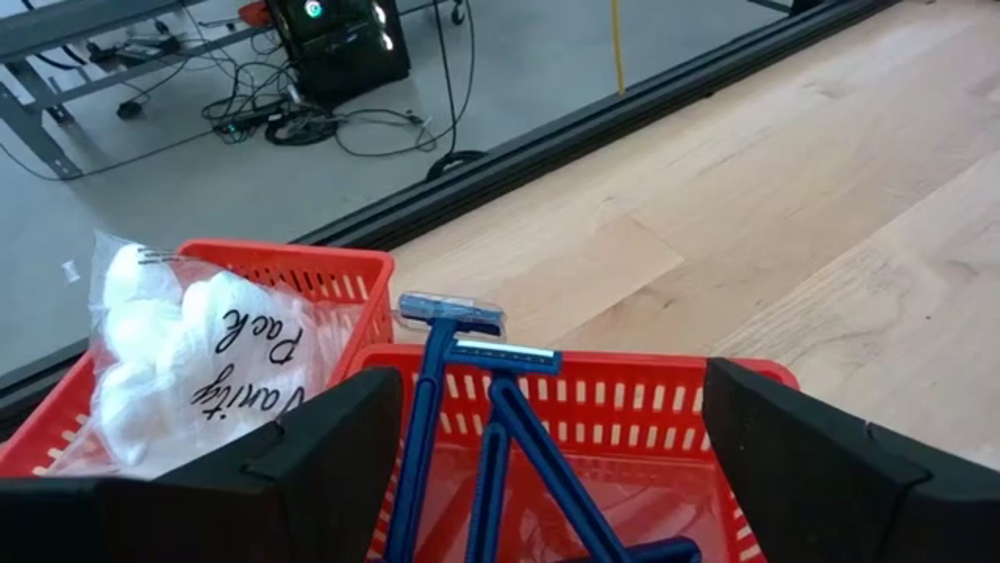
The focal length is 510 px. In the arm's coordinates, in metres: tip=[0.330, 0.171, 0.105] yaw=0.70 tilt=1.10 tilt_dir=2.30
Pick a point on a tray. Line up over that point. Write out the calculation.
Tray: pixel (627, 410)
Where the gripper would land: (550, 508)
Offset right in the image ≈ 0.030 m
Offset up in the image ≈ 0.035 m
Image right, in the arm's axes = (cos(yaw), sin(yaw)) = (cos(0.70), sin(0.70)) = (0.765, 0.644)
Image up, in the arm's axes = (-sin(yaw), cos(yaw)) = (-0.644, 0.765)
Move = offset right · image right + offset up · image up = 0.030 · (0.765, 0.644) + 0.035 · (-0.644, 0.765) = (0.000, 0.046) m
Goal = tip + move = (0.330, 0.171) + (0.000, 0.046) = (0.330, 0.217) m
Distance to move = √(0.000² + 0.046²) = 0.046 m
Lined up to begin with (within 0.02 m)? 0.046 ≥ 0.02, so no
